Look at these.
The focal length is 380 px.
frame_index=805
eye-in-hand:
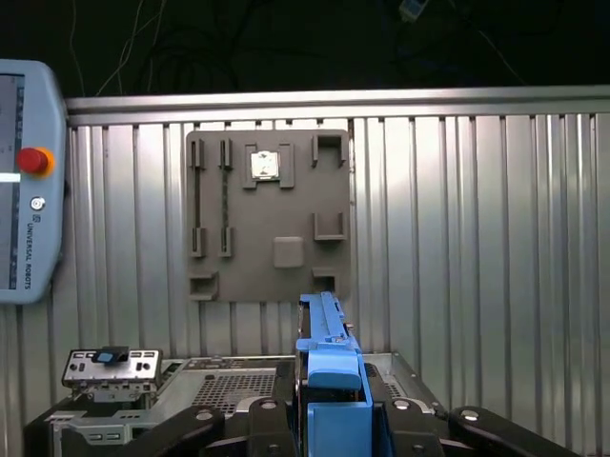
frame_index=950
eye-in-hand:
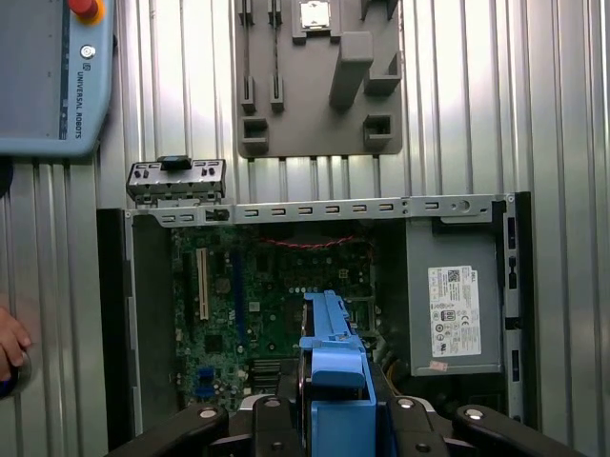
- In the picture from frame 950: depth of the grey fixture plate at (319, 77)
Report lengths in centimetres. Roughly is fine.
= 47
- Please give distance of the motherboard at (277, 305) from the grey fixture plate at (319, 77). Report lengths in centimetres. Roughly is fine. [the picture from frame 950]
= 29
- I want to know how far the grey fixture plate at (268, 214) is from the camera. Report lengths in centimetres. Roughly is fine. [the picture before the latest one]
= 48
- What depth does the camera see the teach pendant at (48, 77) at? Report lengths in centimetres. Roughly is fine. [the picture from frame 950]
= 45
